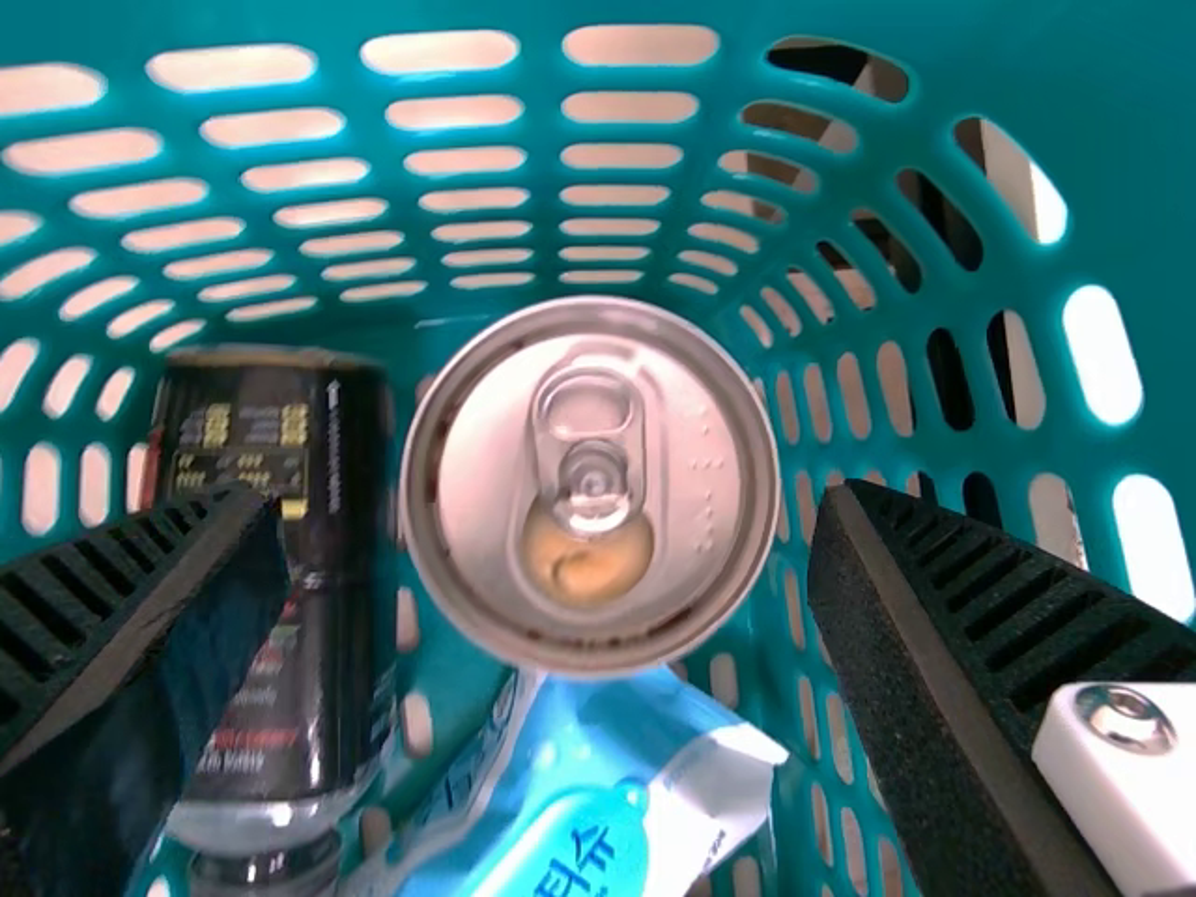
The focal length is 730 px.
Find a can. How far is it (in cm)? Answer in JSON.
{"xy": [703, 479], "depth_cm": 10.9}
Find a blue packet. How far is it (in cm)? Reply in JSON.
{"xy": [561, 795], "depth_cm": 20.0}
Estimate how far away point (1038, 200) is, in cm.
12.0
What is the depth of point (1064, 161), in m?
0.110
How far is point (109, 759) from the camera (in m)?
0.072
